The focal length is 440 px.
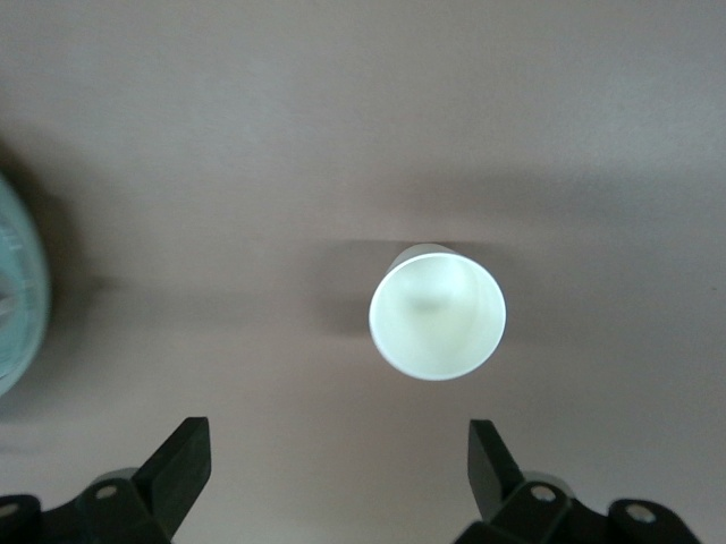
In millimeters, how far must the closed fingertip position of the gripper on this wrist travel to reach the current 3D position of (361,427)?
213

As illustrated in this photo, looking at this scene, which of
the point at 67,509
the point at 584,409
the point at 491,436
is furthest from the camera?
the point at 584,409

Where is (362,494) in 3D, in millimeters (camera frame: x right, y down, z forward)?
(-4, 192, 386)

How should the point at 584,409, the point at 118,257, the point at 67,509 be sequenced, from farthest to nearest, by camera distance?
the point at 584,409 > the point at 118,257 > the point at 67,509

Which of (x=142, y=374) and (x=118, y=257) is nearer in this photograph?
(x=118, y=257)

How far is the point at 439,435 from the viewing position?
368 mm

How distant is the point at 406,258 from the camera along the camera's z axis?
0.863ft

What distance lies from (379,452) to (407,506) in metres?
0.061

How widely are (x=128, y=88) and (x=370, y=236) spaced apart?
0.196 m

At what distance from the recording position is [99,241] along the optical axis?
0.331m

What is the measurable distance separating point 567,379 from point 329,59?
0.981ft

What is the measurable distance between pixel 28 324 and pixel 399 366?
0.251m

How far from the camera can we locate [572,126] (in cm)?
29.9

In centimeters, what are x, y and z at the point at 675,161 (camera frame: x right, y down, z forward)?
(21.5, -8.0, 30.3)

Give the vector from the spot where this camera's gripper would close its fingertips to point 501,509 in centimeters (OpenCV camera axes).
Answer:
(4.1, -0.9, -6.5)

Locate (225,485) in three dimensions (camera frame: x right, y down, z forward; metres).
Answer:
(-0.126, 0.186, 0.388)

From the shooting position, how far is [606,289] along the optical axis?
329 mm

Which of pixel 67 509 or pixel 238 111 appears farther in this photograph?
pixel 238 111

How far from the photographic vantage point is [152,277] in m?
0.338

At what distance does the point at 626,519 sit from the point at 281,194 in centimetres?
27.6

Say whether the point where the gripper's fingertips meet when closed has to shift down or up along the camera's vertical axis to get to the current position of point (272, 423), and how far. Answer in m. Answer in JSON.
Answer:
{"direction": "down", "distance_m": 0.061}

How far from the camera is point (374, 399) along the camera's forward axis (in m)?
0.360

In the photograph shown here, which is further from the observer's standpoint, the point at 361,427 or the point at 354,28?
the point at 361,427

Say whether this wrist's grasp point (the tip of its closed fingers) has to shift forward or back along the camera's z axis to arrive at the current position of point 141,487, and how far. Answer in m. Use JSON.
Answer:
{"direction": "back", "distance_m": 0.052}

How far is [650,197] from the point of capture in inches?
12.19

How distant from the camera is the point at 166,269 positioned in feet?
1.101

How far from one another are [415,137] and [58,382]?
0.352 m
